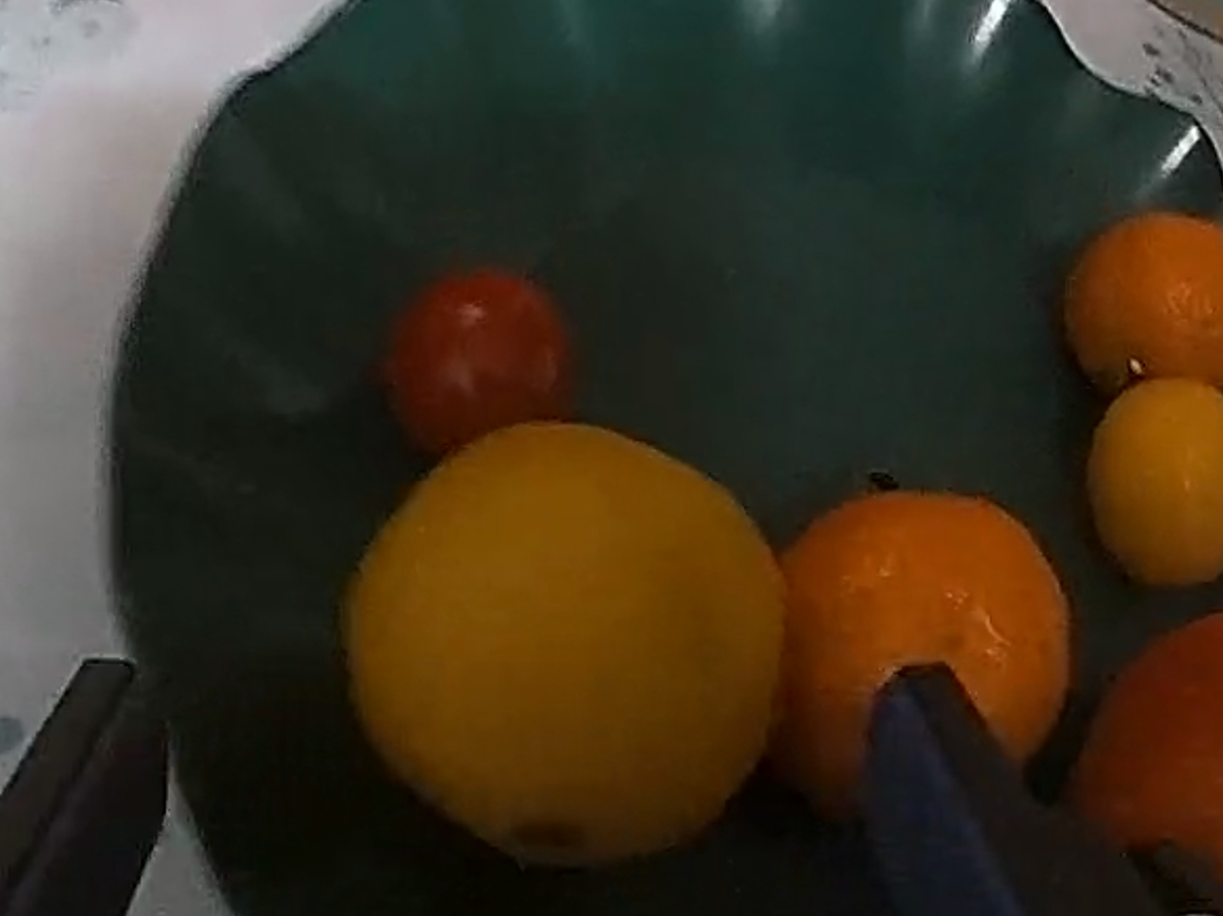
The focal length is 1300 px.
How wide is the yellow fruit at (570,618), for grasping purposes in m? Just the number.
Answer:
0.050
Find the real distance, not the image one, between the yellow fruit at (570,618) and the orange at (1165,295). Measure in m. Just the number.
Answer:
0.136
The yellow fruit at (570,618) is how far from the camera in m? Just the number.
Answer:
0.133
